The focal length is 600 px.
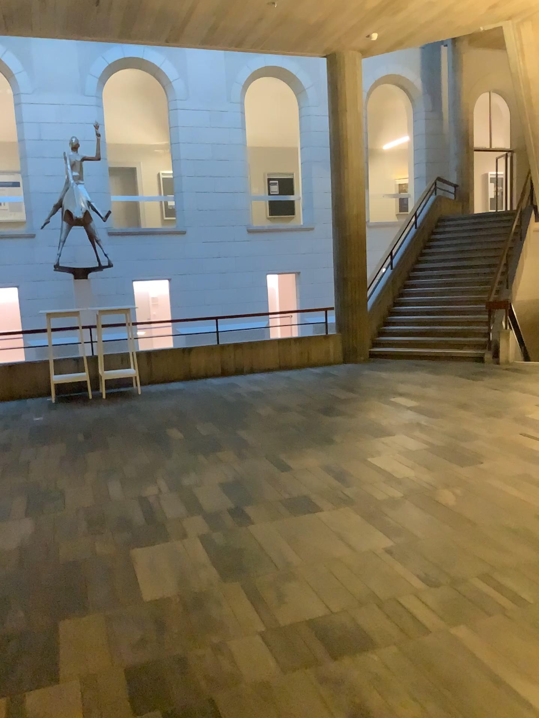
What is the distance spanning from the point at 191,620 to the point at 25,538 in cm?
145

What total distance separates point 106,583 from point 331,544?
1.23 meters

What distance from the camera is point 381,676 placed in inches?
89.4

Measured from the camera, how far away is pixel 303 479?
4.39 metres

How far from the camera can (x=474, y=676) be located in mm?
2252

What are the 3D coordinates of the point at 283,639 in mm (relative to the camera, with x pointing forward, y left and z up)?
(2529, -65, -1223)

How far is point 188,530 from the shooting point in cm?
363

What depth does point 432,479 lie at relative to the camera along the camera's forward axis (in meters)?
4.26

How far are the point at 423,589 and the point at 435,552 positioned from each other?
390 mm

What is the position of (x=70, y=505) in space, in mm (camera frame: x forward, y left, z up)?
(4109, 1364, -1059)

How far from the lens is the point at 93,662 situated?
2438mm

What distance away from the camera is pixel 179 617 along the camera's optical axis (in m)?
2.73

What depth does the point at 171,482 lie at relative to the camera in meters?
4.46

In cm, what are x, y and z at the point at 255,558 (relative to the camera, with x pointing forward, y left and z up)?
(324, 7, -113)

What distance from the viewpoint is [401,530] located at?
3506 millimetres
